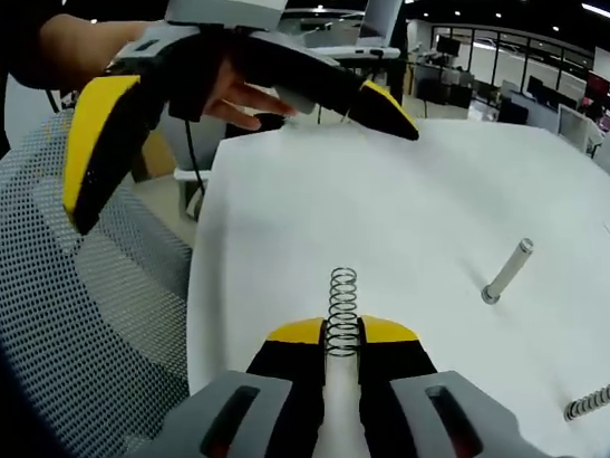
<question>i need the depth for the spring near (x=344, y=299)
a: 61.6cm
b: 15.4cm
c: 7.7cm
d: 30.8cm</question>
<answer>b: 15.4cm</answer>
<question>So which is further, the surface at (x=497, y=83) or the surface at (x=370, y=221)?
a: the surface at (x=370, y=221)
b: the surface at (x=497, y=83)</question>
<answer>b: the surface at (x=497, y=83)</answer>
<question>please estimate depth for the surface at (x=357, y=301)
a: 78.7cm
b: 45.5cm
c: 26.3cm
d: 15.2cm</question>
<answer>d: 15.2cm</answer>
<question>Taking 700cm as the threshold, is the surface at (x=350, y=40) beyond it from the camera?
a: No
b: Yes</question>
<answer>a: No</answer>
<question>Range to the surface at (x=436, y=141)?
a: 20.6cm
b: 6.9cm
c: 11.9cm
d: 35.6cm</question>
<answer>d: 35.6cm</answer>
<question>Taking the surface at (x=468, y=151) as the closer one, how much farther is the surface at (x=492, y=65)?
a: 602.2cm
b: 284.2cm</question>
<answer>b: 284.2cm</answer>
